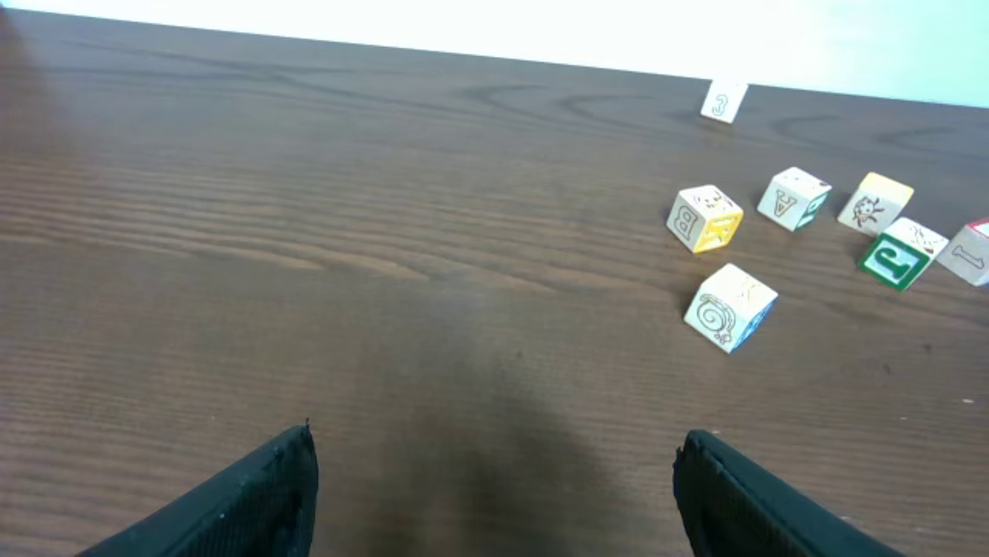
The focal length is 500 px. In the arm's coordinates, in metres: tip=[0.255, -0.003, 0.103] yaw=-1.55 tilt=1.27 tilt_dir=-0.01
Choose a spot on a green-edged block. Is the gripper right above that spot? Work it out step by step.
Green-edged block: at (893, 262)
Spot straight below the gripper: below the image
Error right in the image ≈ 0.259 m
Error up in the image ≈ 0.189 m
Image right, in the arm's axes = (cos(yaw), sin(yaw)) = (cos(-1.55), sin(-1.55)) = (0.021, -1.000)
Image up, in the arm's axes = (-sin(yaw), cos(yaw)) = (1.000, 0.021)
Move = error right × image right + error up × image up = 0.259 × (0.021, -1.000) + 0.189 × (1.000, 0.021) = (0.194, -0.255) m
Target = tip + move = (0.255, -0.003) + (0.194, -0.255) = (0.449, -0.258) m
Distance to move = √(0.194² + (-0.255)²) = 0.320 m
Lined up (within 0.02 m)? 0.320 ≥ 0.02, so no
